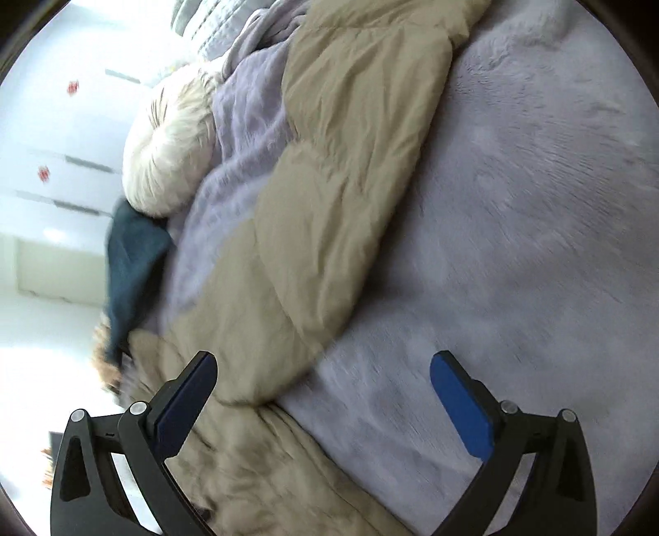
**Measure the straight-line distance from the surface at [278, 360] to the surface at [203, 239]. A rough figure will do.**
270mm

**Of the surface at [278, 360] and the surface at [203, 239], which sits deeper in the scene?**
the surface at [203, 239]

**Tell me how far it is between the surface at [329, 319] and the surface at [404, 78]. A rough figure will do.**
137mm

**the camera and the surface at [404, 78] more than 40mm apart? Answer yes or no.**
yes

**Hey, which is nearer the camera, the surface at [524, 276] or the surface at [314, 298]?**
the surface at [524, 276]

